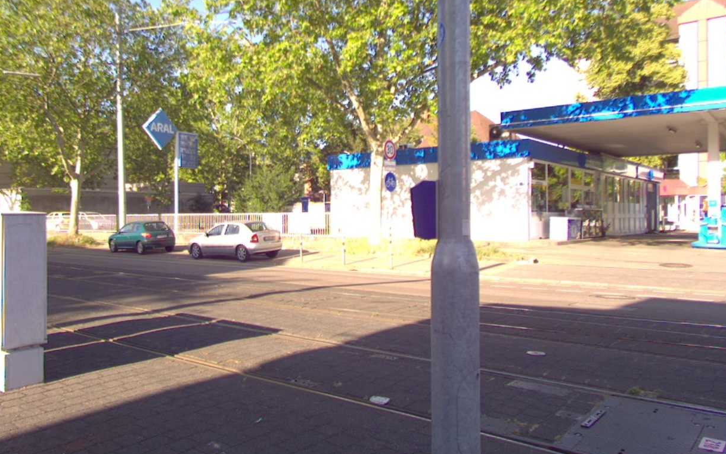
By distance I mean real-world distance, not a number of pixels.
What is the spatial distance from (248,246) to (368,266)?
187 inches

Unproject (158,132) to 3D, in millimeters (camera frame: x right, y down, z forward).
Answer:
(-10506, -4679, 29419)

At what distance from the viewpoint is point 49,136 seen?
34.6m

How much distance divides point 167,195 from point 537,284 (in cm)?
4157

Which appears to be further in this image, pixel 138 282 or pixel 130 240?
pixel 130 240

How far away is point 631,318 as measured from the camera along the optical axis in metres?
8.22

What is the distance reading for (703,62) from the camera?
52.6 m

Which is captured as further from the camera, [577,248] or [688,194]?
[688,194]

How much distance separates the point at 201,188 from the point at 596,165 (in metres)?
38.5

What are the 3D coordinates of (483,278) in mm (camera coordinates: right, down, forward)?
(3047, 1271, 15882)

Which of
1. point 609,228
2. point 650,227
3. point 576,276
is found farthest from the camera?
point 650,227

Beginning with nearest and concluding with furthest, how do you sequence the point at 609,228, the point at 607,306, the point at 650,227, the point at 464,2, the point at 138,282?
the point at 464,2 < the point at 607,306 < the point at 138,282 < the point at 609,228 < the point at 650,227

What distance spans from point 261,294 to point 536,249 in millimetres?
14047

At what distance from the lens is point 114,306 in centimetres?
896

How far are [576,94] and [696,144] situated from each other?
25197 mm

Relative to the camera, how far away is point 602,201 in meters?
32.1

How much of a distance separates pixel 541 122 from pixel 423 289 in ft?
43.2

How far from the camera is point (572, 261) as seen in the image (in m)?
18.5

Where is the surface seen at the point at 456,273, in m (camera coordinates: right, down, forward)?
(2.49, 1.22, 16.53)

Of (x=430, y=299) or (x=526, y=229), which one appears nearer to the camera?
(x=430, y=299)

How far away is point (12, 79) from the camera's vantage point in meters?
27.7

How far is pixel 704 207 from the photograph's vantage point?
53201 mm

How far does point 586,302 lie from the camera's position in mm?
10348
